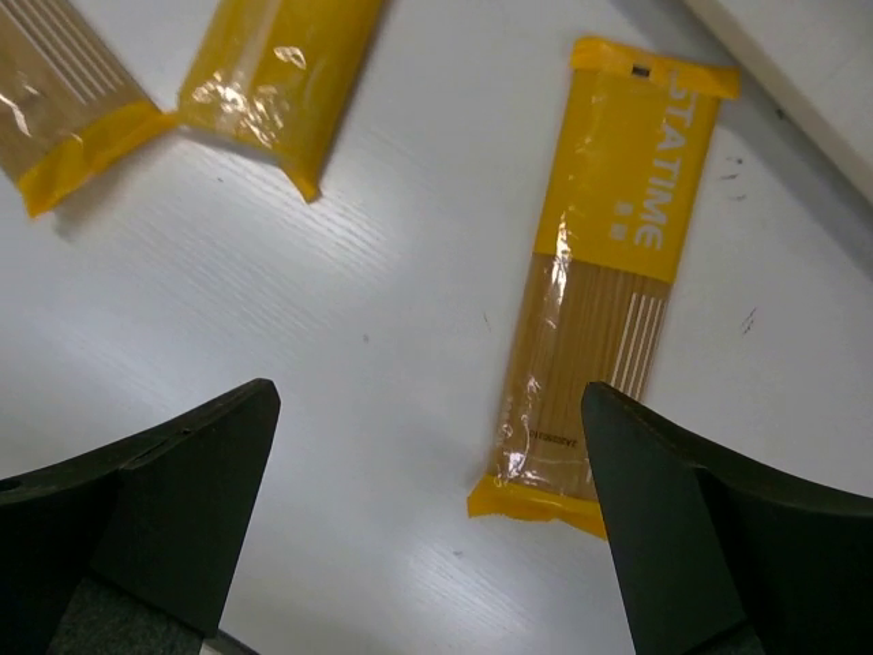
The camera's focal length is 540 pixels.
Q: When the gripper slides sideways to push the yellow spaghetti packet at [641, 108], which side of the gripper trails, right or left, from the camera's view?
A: left
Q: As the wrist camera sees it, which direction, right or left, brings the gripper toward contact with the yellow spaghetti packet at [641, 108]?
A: right
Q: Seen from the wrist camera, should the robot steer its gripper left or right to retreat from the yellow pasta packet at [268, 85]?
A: right
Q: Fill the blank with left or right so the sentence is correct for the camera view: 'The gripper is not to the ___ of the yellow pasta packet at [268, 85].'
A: left
